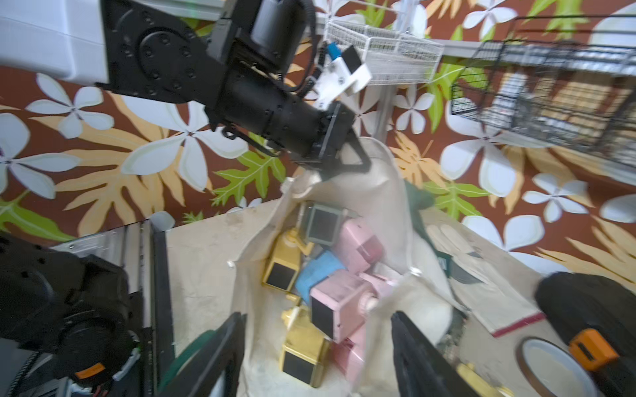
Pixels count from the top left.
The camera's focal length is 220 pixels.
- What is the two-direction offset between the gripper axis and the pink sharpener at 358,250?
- 6.7 cm to the right / 14.7 cm down
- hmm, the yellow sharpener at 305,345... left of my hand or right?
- left
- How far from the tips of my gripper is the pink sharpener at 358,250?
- 28.1 cm
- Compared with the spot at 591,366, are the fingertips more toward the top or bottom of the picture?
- top
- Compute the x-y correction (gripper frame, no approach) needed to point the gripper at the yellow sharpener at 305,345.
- 1.5 cm to the left / 20.3 cm down
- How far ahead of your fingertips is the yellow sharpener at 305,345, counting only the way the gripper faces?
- 11.8 cm
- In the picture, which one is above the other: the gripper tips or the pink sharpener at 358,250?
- the pink sharpener at 358,250
